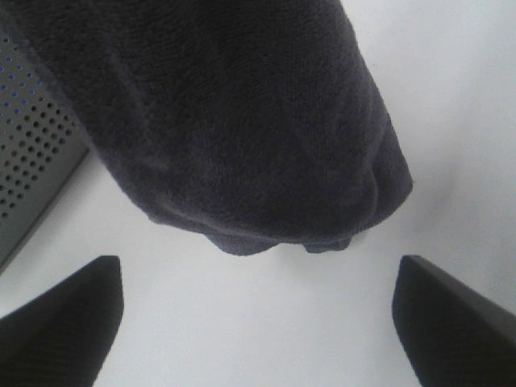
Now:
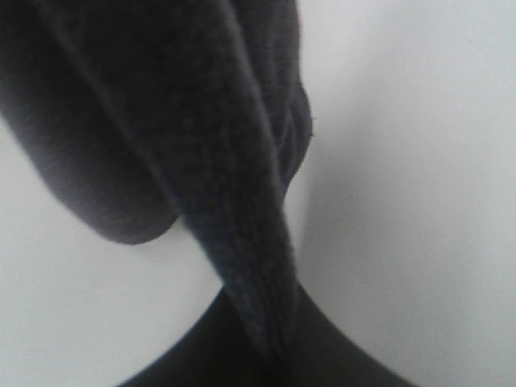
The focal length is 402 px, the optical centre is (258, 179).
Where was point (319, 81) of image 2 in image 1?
[445, 101]
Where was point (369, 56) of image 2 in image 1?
[489, 70]
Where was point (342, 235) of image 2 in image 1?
[483, 225]
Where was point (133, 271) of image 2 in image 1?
[321, 265]
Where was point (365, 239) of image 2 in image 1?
[505, 226]
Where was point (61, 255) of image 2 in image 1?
[272, 258]
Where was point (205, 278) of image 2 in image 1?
[374, 267]
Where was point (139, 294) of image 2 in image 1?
[328, 281]
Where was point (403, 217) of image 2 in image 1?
out of view
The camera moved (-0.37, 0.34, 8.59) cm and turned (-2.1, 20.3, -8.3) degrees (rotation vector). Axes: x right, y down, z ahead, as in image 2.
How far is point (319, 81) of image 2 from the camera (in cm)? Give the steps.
In image 1: (445, 101)
Lens distortion: small
Without the rotation = (445, 101) rotated by (2.1, -20.3, 8.3) degrees = (301, 109)
Disparity in y = 109 - 81 = 28 px
Pixels from centre = 109 - 179 = -70 px
Depth = (focal length * move down - pixels from centre * move ahead) / disparity = (402 * 0.34 - (-70) * 8.59) / 28 = (136.68 - (-601.3)) / 28 = 737.98 / 28 = 26.4 cm
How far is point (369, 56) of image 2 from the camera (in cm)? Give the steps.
In image 1: (489, 70)
Lens distortion: small
Without the rotation = (489, 70) rotated by (2.1, -20.3, 8.3) degrees = (340, 90)
Disparity in y = 90 - 56 = 34 px
Pixels from centre = 90 - 179 = -89 px
Depth = (focal length * move down - pixels from centre * move ahead) / disparity = (402 * 0.34 - (-89) * 8.59) / 34 = (136.68 - (-764.51)) / 34 = 901.19 / 34 = 26.5 cm
